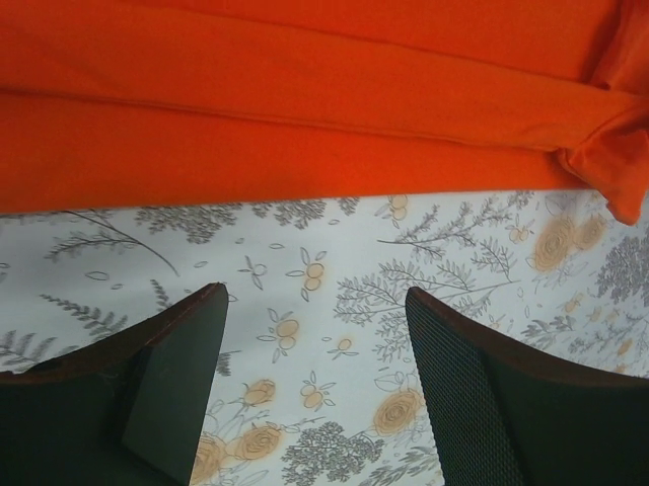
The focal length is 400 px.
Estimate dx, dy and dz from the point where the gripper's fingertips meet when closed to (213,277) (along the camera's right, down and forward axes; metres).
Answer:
(-0.049, -0.003, 0.044)

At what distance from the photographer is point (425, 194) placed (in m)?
0.23

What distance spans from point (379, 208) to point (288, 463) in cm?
18.0

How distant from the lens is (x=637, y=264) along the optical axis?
359mm

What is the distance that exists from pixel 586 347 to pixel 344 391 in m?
0.27

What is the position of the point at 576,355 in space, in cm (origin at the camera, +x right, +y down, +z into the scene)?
(24.8, 10.4, 37.5)

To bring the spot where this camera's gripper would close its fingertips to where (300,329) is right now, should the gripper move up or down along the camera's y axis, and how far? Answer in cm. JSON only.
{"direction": "down", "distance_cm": 2.9}

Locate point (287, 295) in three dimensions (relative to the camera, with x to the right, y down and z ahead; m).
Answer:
(-0.016, 0.026, 0.214)

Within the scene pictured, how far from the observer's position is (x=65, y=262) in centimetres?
16.3

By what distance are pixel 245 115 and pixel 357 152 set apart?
0.06 m

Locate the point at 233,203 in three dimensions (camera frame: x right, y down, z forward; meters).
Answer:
(-0.038, -0.020, 0.184)

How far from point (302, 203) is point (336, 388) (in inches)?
5.07

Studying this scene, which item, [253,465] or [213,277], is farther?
[253,465]

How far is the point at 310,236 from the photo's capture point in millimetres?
207

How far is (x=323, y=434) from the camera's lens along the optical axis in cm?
26.8

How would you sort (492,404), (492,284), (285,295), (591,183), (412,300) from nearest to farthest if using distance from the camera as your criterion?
(492,404) < (412,300) < (285,295) < (591,183) < (492,284)

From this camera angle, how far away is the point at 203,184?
16.5 cm

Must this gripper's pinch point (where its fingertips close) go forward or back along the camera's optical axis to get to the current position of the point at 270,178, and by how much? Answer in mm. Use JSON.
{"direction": "forward", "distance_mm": 27}

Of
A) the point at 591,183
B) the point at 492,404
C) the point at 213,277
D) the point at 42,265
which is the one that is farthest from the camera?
the point at 591,183

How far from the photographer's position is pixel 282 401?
241 mm

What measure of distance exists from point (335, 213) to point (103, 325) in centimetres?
12.2

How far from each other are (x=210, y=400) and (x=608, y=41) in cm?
31.3

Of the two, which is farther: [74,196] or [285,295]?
[285,295]

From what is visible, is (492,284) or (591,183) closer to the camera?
(591,183)

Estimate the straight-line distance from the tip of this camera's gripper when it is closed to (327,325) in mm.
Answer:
89

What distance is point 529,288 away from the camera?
0.30 meters

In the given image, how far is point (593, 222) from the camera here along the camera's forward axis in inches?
12.06
